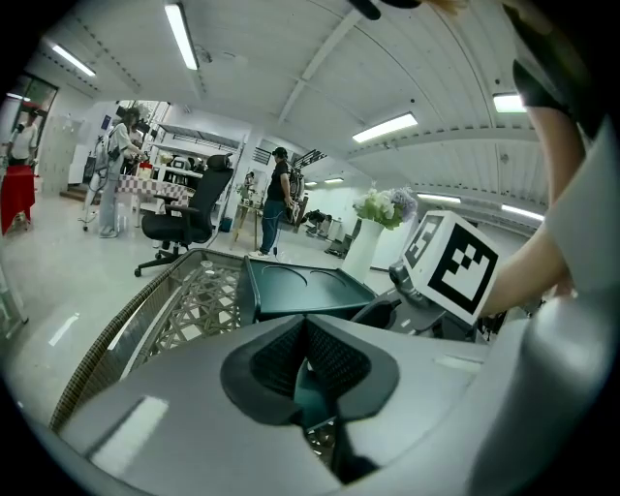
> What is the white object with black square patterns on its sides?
It is a cube with printed visual markers.
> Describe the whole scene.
A gripper with dark, textured fingers points toward a woven basket and a dark green tray in a bright indoor room. A white vase of flowers and a cube with black and white marker patterns are on the right, near someone's arm. Further back are an office chair, several people and a table with a checked cloth.
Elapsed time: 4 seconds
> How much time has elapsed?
4 seconds
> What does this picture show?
It shows a wide-angle view from a gripper facing a basket, a green tray and a vase of flowers in a large, brightly lit room with people in the background.
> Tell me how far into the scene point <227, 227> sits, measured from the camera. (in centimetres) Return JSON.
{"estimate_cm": 287.9}
